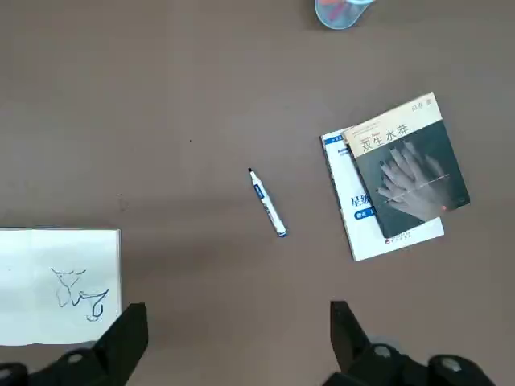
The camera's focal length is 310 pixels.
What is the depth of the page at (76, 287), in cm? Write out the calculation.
Physical size ≈ 20.8 cm
Edges: (76, 230), (76, 342)
Size in the image = 342 − 230 = 112 px
Depth = focal length × physical size ÷ size in the image = 310 × 20.8 ÷ 112 = 57.6 cm
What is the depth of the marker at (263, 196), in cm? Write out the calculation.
Physical size ≈ 13.9 cm
Edges: (249, 168), (284, 237)
Size in the image = √((284 − 249)² + (237 − 168)²) = 77 px
Depth = focal length × physical size ÷ size in the image = 310 × 13.9 ÷ 77 = 56.0 cm
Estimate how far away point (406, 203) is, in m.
0.554
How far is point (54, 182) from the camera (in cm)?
54.7
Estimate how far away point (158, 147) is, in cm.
54.9
